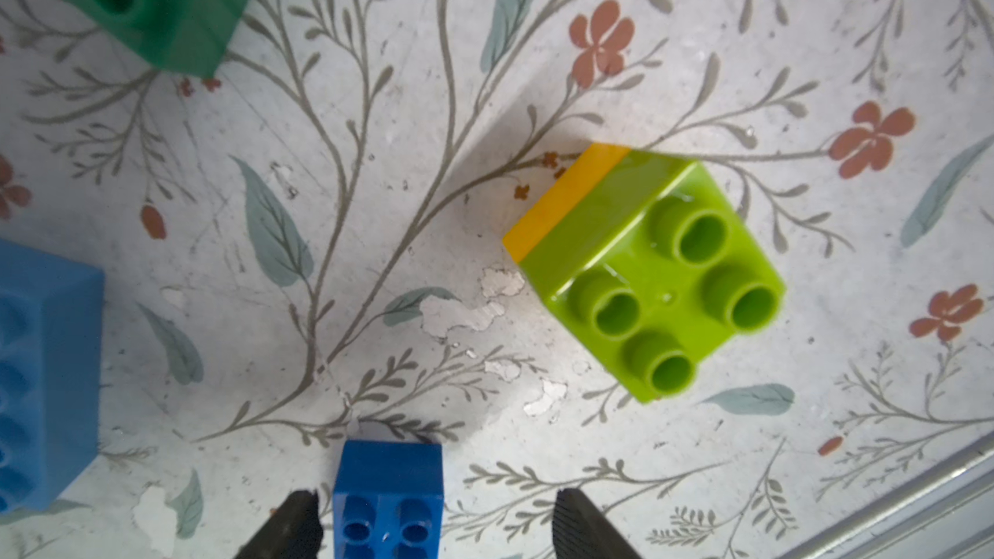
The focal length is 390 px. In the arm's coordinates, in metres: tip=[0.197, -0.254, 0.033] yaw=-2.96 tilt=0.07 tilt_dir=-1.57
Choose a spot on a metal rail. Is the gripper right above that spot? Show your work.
Metal rail: at (880, 548)
Spot straight below the gripper: (445, 436)
Offset right in the image ≈ 0.156 m
Offset up in the image ≈ -0.052 m
Image right, in the arm's axes = (cos(yaw), sin(yaw)) = (cos(-2.96), sin(-2.96)) = (-0.984, -0.181)
Image up, in the arm's axes = (-sin(yaw), cos(yaw)) = (0.181, -0.984)
Move = offset right × image right + offset up × image up = 0.156 × (-0.984, -0.181) + (-0.052) × (0.181, -0.984) = (-0.163, 0.023) m
Target = tip + move = (0.197, -0.254) + (-0.163, 0.023) = (0.034, -0.231) m
Distance to move = √((-0.163)² + 0.023²) = 0.165 m
Lined up (within 0.02 m)? 0.165 ≥ 0.02, so no
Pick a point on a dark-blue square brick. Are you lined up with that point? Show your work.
Dark-blue square brick: at (388, 512)
Spot straight below the gripper: (445, 436)
Offset right in the image ≈ -0.015 m
Offset up in the image ≈ -0.011 m
Image right, in the arm's axes = (cos(yaw), sin(yaw)) = (cos(-2.96), sin(-2.96)) = (-0.984, -0.181)
Image up, in the arm's axes = (-sin(yaw), cos(yaw)) = (0.181, -0.984)
Move = offset right × image right + offset up × image up = -0.015 × (-0.984, -0.181) + (-0.011) × (0.181, -0.984) = (0.013, 0.014) m
Target = tip + move = (0.197, -0.254) + (0.013, 0.014) = (0.210, -0.240) m
Distance to move = √(0.013² + 0.014²) = 0.019 m
Lined up (within 0.02 m)? 0.019 < 0.02, so yes
